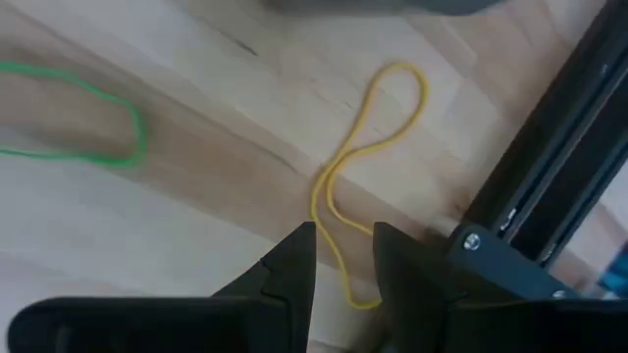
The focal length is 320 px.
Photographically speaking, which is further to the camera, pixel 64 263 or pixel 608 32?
pixel 608 32

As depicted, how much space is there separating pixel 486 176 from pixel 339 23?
12.2 centimetres

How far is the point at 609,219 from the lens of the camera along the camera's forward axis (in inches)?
9.50

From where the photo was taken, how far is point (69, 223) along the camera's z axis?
115 millimetres

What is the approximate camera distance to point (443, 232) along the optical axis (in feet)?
0.603

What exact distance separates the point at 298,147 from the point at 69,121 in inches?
3.21

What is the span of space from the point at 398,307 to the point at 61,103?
121 mm

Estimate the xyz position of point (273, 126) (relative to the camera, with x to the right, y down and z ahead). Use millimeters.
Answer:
(-17, -21, 130)

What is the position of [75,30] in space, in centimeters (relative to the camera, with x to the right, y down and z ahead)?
(-7.5, -4.6, 9.9)

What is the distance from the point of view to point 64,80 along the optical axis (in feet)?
0.333

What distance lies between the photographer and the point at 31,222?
0.111 meters

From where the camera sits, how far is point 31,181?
107mm

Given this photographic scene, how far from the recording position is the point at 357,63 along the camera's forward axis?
134 millimetres

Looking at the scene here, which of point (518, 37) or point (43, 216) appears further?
point (518, 37)

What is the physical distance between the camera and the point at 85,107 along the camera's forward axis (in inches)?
4.16

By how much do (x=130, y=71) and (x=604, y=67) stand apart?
0.231m

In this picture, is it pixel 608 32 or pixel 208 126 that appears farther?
pixel 608 32
